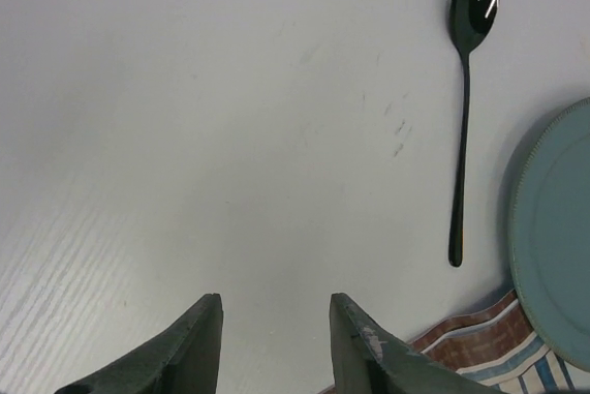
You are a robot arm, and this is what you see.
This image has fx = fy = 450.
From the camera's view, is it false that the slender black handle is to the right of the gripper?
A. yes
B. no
B.
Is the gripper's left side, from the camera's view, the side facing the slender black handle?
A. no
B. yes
A.
